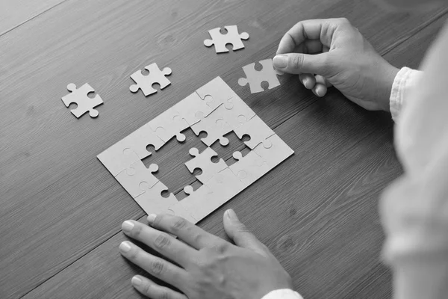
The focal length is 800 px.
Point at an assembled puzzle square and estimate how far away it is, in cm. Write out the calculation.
Pixel: (213, 176)
Edges: (116, 179), (270, 129)
Size in the image = √((270 - 116)² + (179 - 129)²) = 162 px
True size ≈ 17.2 cm
Depth = focal length × true size / size in the image = 800 × 17.2 / 162 = 84.9 cm
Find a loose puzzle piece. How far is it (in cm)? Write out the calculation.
Pixel: (226, 39)
Edges: (204, 41), (248, 37)
Size in the image = √((248 - 204)² + (41 - 37)²) = 44 px
True size ≈ 5.1 cm
Depth = focal length × true size / size in the image = 800 × 5.1 / 44 = 92.7 cm
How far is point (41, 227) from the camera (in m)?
0.808
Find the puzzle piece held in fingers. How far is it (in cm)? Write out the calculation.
Pixel: (260, 76)
Edges: (238, 81), (275, 73)
Size in the image = √((275 - 238)² + (81 - 73)²) = 38 px
True size ≈ 4.3 cm
Depth = focal length × true size / size in the image = 800 × 4.3 / 38 = 90.5 cm
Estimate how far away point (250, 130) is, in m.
0.869
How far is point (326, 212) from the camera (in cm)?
83.0
